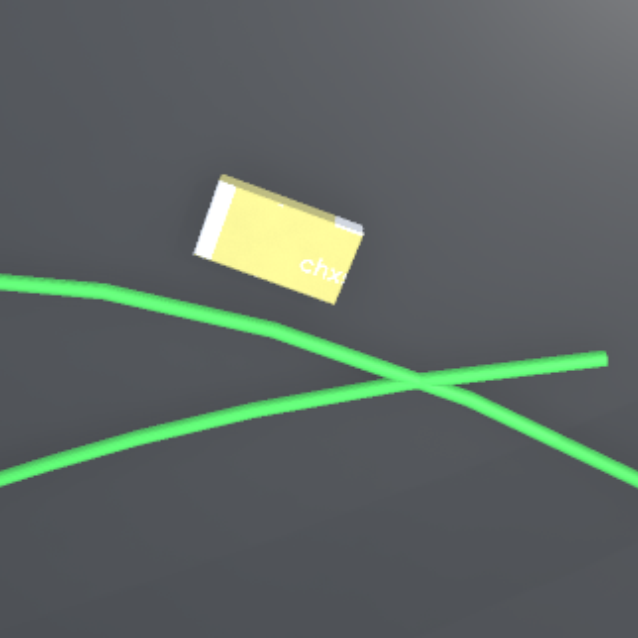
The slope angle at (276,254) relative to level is 0 deg.
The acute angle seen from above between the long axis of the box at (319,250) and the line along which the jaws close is 19 deg.
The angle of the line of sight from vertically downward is 24 deg.
